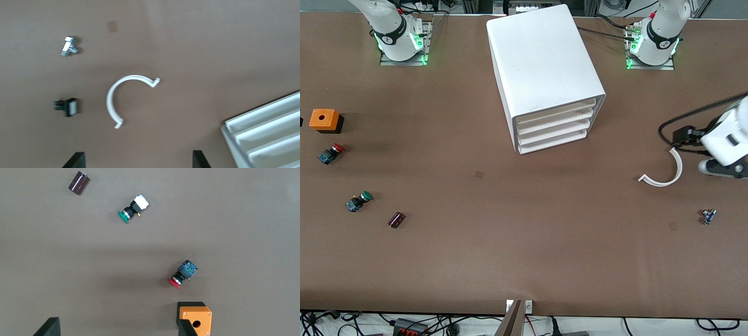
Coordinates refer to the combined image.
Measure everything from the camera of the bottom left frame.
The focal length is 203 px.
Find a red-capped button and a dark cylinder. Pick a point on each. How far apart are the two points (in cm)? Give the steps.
Red-capped button: at (182, 274), depth ≈ 54.8 cm
Dark cylinder: at (79, 182), depth ≈ 49.7 cm
Offset across the image ≈ 35.7 cm
Depth offset = 54.8 - 49.7 = 5.1 cm
Straight-line distance = sqrt(offset across the image^2 + depth offset^2) = sqrt(35.7^2 + 5.1^2) = 36.1 cm
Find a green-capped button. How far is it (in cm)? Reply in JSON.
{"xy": [133, 210], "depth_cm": 51.3}
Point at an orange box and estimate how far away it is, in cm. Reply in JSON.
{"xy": [195, 318], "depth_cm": 52.8}
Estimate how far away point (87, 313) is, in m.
0.585
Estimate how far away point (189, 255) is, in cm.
55.9
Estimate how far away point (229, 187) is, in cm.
52.8
